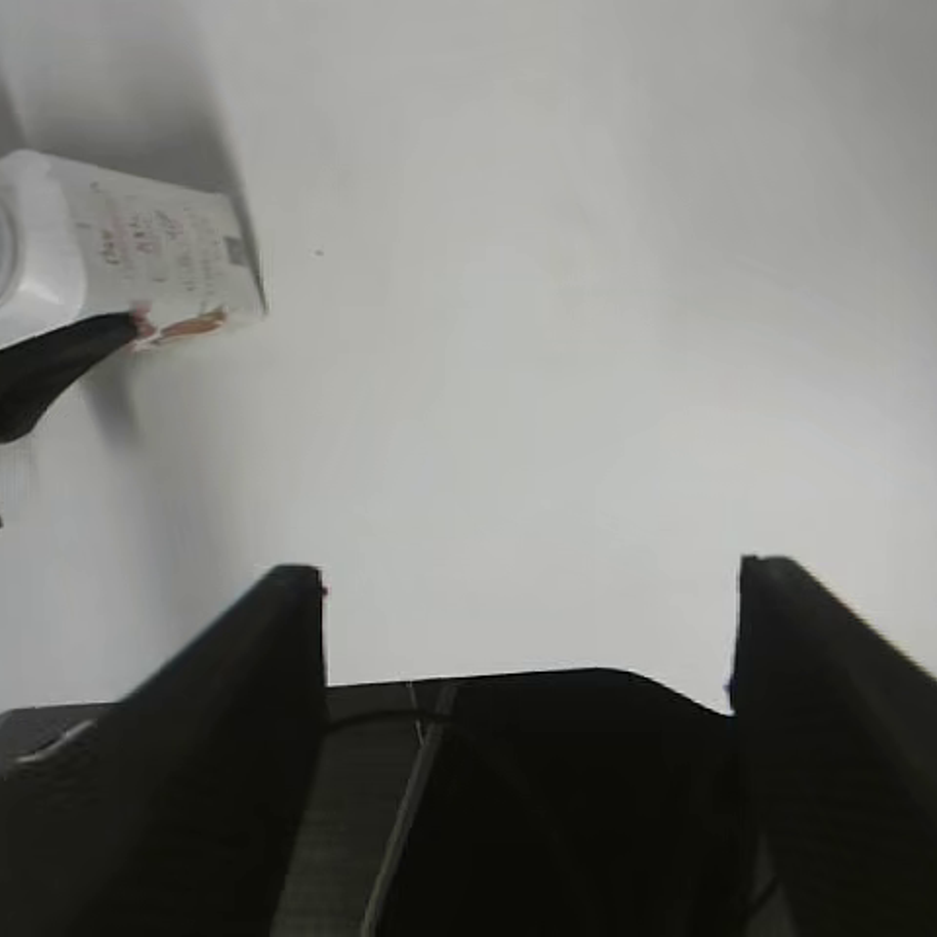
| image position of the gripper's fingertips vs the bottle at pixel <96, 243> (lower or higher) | Lower. |
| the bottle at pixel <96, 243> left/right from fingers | Left 13.4 cm. |
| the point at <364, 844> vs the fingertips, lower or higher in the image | Lower. |
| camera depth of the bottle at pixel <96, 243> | 30.7 cm. |
